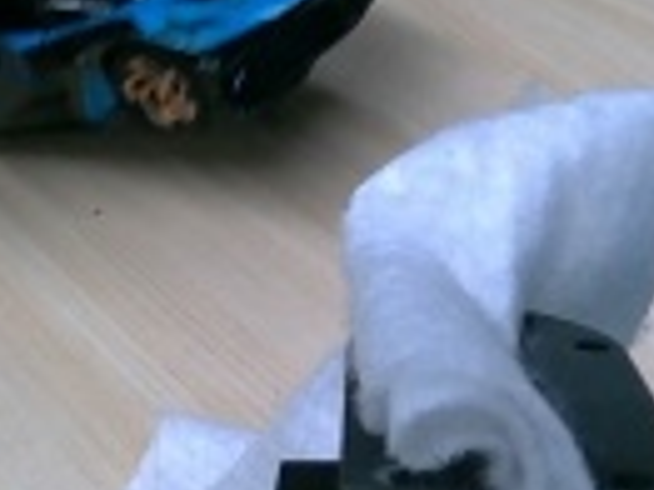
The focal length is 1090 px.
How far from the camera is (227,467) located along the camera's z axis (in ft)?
0.646

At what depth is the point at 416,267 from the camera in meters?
0.096

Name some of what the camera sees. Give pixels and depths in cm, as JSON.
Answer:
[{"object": "white wipe", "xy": [536, 247], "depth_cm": 10.7}]

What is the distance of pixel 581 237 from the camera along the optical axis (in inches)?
4.51

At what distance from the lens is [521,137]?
0.105 m

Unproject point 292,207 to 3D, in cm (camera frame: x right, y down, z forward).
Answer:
(-0.7, -0.8, 24.5)

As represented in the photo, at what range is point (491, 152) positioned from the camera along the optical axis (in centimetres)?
10.4

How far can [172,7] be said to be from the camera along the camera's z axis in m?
0.226

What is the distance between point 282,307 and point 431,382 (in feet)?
0.485

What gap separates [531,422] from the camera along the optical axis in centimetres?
7.6

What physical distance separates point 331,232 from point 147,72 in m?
0.051

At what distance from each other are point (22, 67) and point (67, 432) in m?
0.076

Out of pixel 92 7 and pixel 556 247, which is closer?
pixel 556 247

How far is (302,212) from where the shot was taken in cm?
24.3

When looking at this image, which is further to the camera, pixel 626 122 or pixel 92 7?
pixel 92 7

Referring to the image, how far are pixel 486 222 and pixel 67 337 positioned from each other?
0.489 feet

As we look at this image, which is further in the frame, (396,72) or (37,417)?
(396,72)

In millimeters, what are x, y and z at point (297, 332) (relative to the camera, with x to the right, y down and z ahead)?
(-6, 18, 219)
